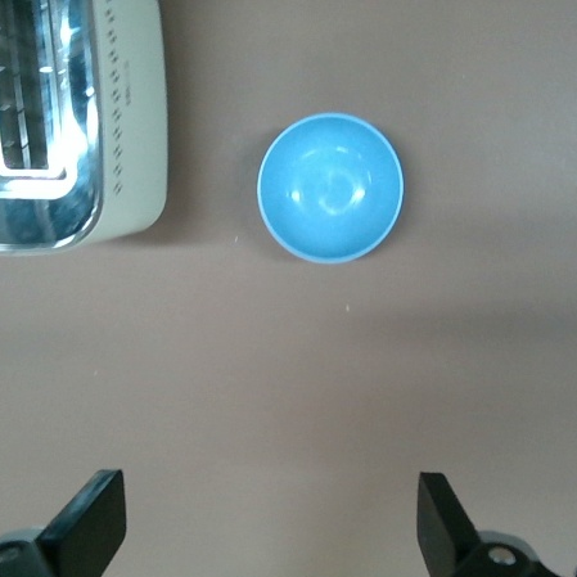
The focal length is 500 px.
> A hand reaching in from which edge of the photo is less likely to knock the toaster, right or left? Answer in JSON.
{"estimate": "right"}
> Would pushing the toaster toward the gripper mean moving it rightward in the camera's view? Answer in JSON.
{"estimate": "yes"}
